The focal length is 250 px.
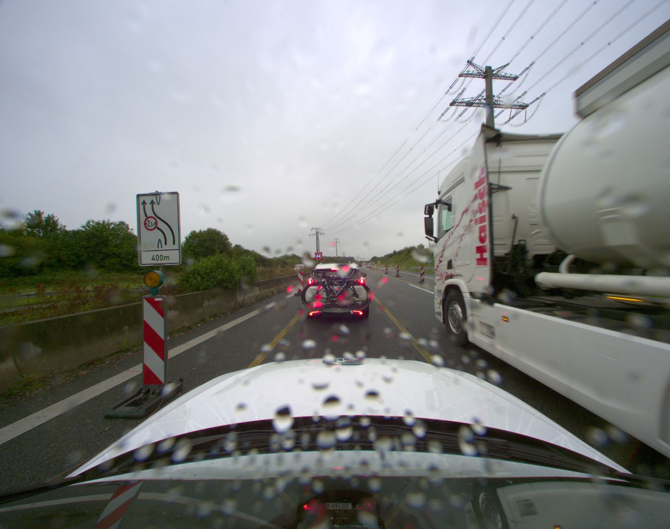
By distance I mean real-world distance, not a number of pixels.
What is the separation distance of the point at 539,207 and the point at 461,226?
1.12 m

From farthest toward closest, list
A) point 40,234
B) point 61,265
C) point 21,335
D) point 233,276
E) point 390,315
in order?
1. point 40,234
2. point 61,265
3. point 233,276
4. point 390,315
5. point 21,335

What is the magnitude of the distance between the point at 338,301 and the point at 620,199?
4.97m

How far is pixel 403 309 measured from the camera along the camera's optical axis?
8.06 meters

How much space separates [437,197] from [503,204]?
5.93 ft

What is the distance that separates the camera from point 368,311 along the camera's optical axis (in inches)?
271

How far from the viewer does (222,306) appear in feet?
25.6

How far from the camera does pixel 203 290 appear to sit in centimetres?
758

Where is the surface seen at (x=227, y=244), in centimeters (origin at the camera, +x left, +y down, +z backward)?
(3031, -486, -6765)

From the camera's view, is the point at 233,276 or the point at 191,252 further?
the point at 233,276

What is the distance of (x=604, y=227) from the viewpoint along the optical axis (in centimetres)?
206

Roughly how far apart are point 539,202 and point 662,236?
1.76 metres

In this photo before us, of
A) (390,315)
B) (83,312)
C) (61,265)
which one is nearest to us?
(83,312)

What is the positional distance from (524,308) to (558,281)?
4.33 feet

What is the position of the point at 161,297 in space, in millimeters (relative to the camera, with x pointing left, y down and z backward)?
(2120, 402, -2980)

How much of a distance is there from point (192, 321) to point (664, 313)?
16.6 ft

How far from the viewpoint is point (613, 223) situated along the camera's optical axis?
79.3 inches

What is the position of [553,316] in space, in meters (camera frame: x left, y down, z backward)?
(-2.47, 0.61, -2.89)

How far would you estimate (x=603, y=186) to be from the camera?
2.00 meters

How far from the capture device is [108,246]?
48.7 metres

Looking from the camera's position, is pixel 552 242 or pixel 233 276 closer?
pixel 552 242

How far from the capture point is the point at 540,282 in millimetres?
3313
